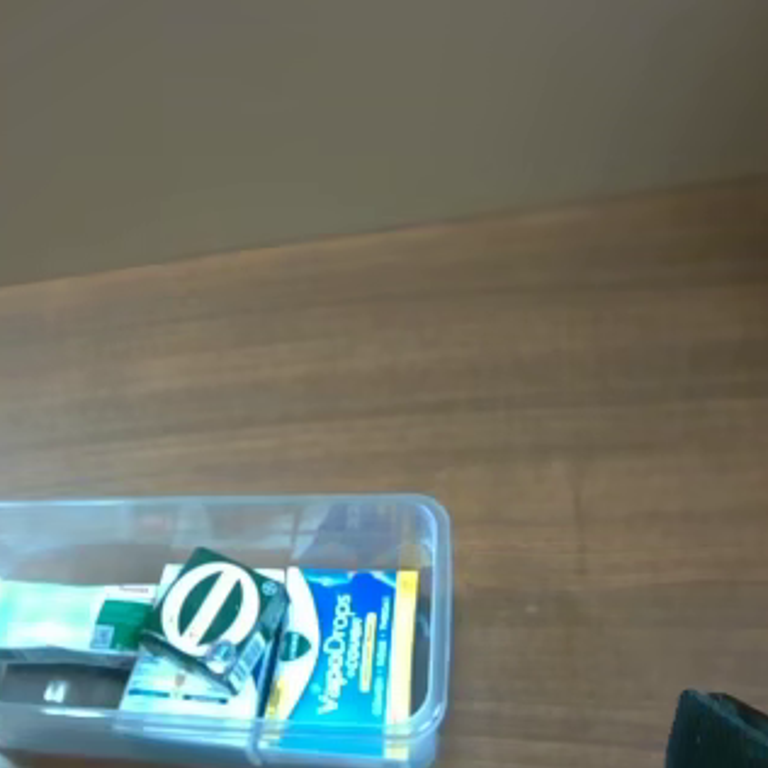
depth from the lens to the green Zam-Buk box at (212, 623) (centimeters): 43
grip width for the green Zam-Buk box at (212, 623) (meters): 0.07
